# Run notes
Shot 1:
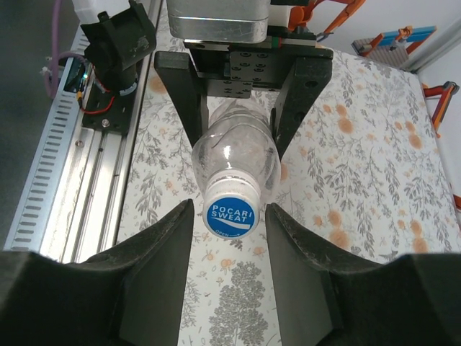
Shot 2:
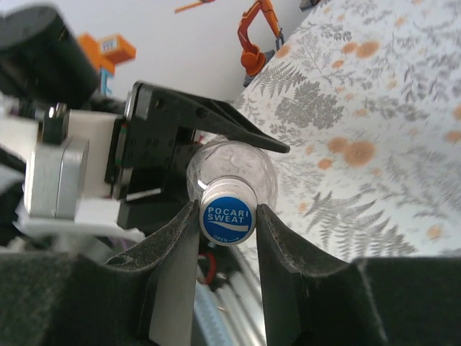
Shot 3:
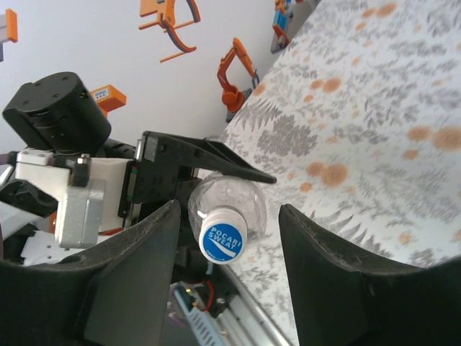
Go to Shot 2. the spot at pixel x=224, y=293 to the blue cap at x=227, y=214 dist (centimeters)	39.3
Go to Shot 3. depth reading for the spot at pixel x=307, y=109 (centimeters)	61.7
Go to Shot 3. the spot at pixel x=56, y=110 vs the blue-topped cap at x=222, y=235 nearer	blue-topped cap at x=222, y=235
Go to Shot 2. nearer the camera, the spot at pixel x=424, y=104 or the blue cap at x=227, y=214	blue cap at x=227, y=214
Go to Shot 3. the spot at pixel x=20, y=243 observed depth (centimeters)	45.2
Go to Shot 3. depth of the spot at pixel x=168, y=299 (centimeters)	61.0
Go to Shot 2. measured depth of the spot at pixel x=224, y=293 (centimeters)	48.4
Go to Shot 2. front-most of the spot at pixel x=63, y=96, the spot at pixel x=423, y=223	spot at pixel x=63, y=96
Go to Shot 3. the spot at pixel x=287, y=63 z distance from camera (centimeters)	74.4
